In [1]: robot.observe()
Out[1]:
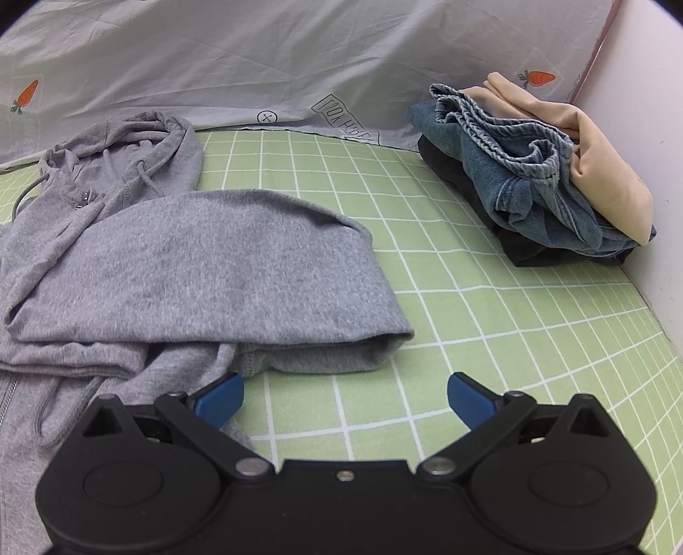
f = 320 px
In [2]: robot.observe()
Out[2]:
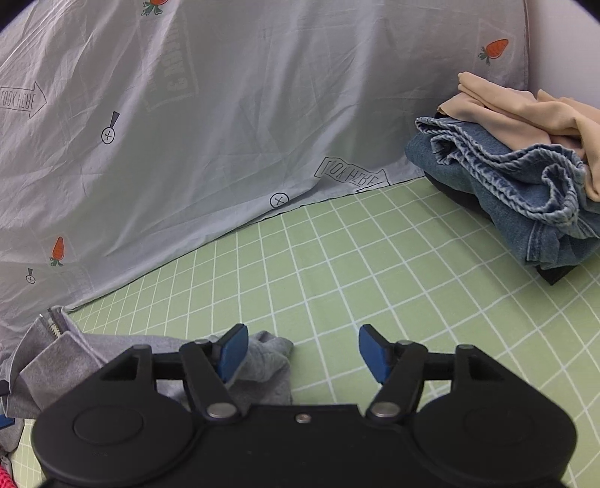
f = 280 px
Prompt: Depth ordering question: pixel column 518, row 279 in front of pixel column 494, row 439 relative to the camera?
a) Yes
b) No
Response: b

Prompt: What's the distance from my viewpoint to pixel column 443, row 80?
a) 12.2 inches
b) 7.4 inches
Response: a

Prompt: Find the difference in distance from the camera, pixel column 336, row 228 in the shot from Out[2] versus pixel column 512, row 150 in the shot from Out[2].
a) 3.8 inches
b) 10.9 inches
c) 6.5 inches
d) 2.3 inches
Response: c

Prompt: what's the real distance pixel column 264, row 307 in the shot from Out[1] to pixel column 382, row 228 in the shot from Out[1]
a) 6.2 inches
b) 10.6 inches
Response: a

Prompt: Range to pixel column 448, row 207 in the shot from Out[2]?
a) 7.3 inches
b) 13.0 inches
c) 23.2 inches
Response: b

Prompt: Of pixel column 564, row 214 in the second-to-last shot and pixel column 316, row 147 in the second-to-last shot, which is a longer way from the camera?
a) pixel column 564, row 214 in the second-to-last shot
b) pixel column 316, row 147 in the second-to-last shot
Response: b

